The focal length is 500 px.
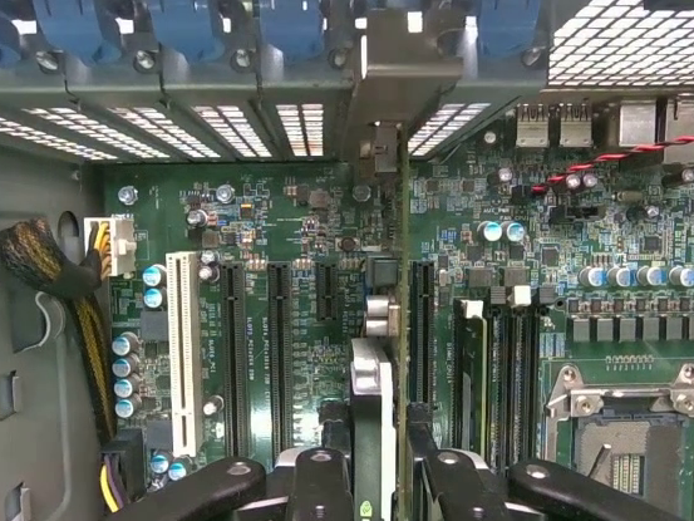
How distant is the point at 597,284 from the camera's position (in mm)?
216

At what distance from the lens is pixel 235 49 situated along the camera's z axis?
0.336 ft

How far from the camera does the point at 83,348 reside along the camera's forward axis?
200mm

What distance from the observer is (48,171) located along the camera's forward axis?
0.179 m

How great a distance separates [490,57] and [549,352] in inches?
6.16

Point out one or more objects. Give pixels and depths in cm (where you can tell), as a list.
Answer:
- blue slot latches (294, 18): 9.3 cm
- CPU socket (628, 442): 22.4 cm
- motherboard (300, 211): 21.5 cm
- gpu (374, 381)

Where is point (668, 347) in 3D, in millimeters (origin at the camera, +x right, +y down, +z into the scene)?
(145, 39, 224)

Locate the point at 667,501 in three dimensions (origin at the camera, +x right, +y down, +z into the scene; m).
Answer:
(0.148, 0.111, 0.227)

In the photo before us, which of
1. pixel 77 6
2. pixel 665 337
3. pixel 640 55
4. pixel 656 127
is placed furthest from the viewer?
pixel 665 337

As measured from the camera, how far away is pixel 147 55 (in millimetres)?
101

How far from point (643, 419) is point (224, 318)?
0.637 feet

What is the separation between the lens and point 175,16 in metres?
0.090

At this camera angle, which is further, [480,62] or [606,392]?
[606,392]

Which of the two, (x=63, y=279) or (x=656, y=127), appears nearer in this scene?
(x=63, y=279)

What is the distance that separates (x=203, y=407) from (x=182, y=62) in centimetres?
15.5

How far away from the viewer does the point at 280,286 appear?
21.4 cm

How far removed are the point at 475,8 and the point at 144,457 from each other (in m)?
0.212

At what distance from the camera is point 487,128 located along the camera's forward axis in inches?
8.20
